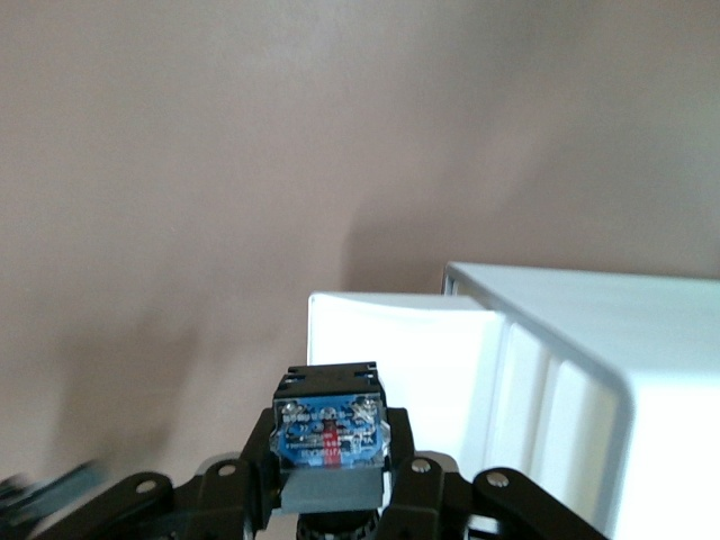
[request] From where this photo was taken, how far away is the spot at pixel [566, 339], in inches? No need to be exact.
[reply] About 10in
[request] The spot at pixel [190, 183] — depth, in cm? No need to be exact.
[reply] About 41cm
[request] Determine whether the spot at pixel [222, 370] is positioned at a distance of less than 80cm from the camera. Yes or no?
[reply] Yes
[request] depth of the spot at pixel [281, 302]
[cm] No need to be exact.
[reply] About 44cm
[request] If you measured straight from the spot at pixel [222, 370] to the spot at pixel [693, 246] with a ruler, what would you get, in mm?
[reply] About 518mm
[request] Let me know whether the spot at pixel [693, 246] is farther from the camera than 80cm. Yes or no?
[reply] No
